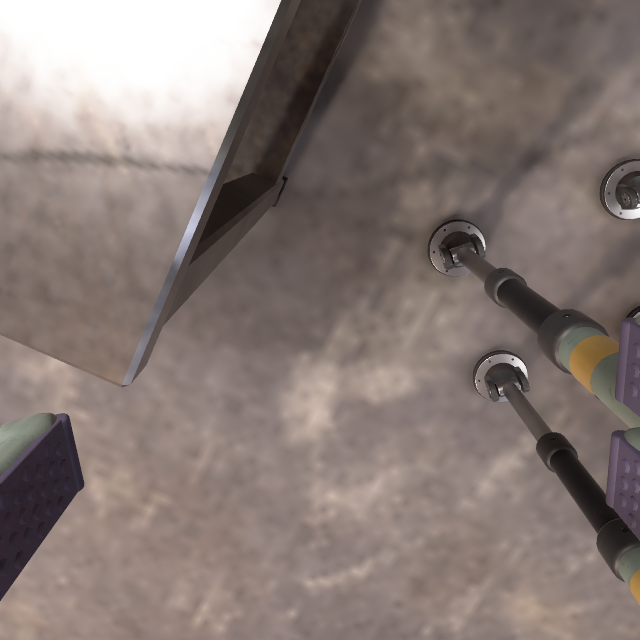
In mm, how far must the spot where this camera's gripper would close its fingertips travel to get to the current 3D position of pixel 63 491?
60

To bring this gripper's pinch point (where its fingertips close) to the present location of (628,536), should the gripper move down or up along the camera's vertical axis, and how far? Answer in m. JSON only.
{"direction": "down", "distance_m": 0.193}

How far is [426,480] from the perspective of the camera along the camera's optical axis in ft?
3.75

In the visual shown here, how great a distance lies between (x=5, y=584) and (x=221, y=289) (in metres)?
0.95

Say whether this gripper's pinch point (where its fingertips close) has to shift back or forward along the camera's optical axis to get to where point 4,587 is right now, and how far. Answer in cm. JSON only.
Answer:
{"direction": "back", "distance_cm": 2.7}

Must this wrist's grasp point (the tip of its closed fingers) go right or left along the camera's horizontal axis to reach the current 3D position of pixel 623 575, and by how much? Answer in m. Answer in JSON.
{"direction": "right", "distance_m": 0.293}

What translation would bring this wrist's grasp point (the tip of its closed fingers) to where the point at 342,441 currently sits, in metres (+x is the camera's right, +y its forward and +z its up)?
(0.038, 0.994, -0.207)

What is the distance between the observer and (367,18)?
91.1 cm

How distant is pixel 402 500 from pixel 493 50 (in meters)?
0.82

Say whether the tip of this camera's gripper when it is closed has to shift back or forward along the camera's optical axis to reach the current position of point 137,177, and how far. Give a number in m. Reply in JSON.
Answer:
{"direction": "forward", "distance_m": 0.105}

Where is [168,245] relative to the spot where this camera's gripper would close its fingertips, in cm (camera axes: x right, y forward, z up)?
(-6.7, 11.3, 5.5)

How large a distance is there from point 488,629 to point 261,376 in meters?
0.74

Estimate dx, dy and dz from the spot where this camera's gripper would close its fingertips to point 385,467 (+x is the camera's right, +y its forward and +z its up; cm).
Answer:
(12.2, 100.9, -26.0)

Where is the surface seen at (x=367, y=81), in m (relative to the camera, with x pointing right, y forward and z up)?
(0.076, 0.937, 0.380)

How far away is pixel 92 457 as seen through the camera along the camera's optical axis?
3.740 ft

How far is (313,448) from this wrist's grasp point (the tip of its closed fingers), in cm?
102.4

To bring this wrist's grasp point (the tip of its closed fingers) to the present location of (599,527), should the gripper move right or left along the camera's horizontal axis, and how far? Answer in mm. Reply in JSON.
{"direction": "right", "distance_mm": 299}

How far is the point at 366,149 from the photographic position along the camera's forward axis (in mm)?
967

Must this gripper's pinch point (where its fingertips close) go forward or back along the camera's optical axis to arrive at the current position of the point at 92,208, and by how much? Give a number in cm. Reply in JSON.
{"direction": "forward", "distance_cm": 10.9}

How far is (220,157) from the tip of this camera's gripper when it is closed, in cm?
14.3
